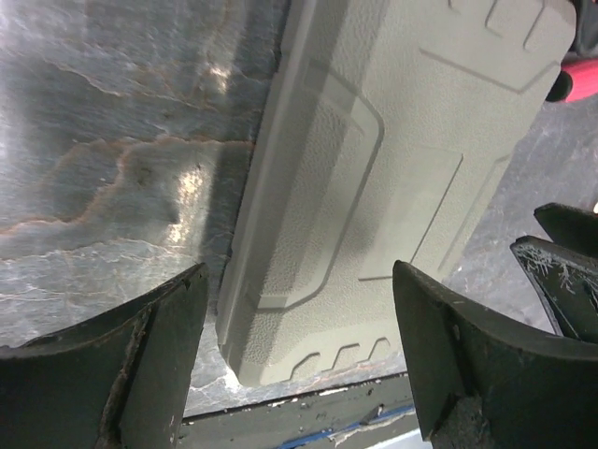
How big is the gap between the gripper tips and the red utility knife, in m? roughly 0.203 metres
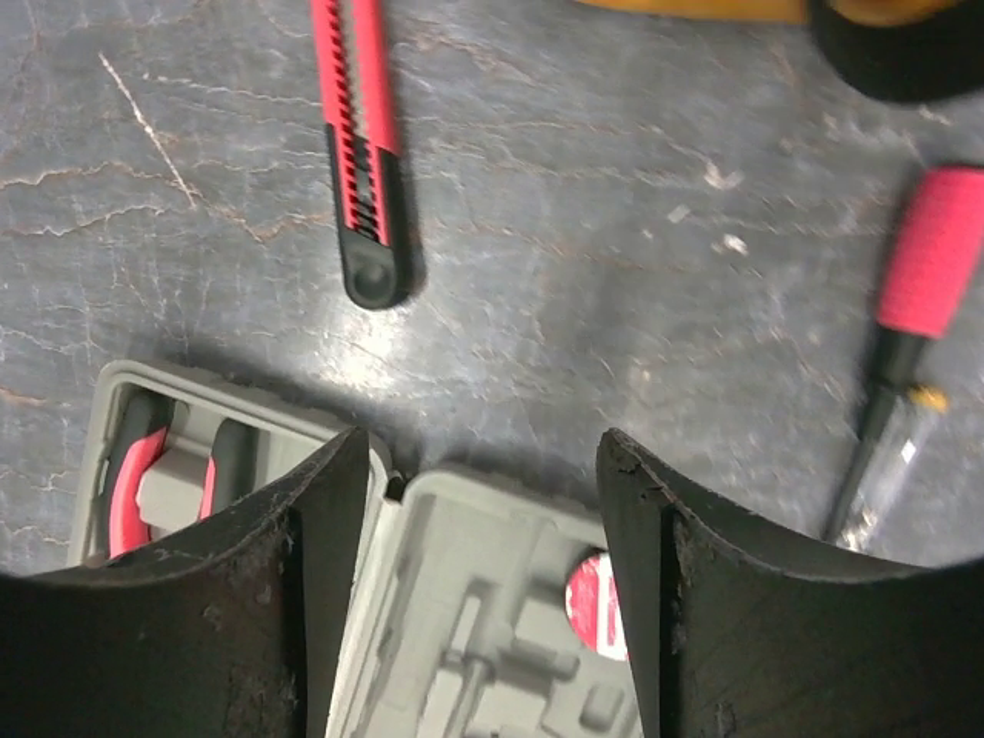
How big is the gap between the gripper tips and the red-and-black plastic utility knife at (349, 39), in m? roughly 0.160 metres
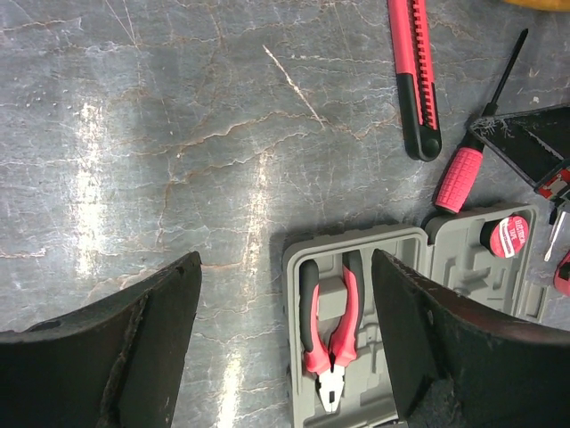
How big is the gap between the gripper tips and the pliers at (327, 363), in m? roughly 0.176 metres
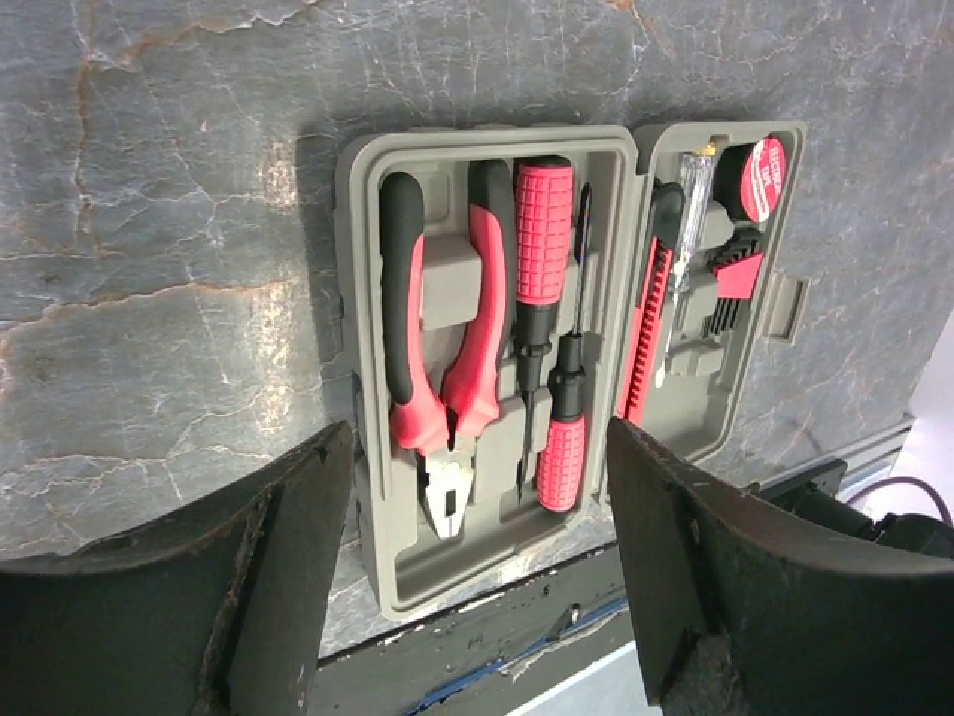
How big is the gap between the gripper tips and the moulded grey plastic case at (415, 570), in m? roughly 0.142 metres
